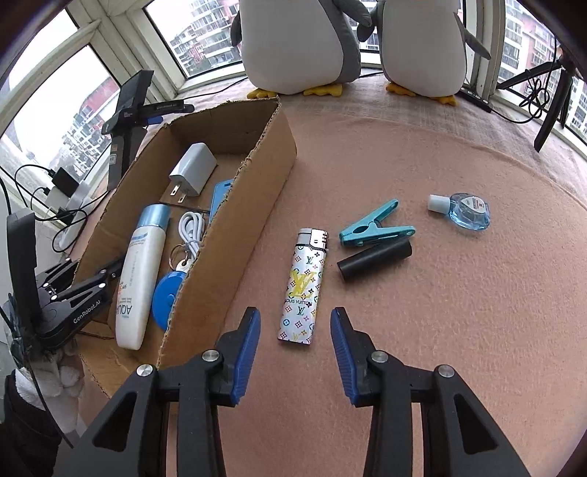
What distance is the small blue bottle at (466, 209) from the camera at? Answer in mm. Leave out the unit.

132

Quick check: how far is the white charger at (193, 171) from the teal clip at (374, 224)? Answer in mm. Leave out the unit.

169

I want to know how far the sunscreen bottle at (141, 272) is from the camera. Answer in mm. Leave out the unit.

164

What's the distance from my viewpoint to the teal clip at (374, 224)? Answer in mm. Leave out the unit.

152

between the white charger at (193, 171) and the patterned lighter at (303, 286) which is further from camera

white charger

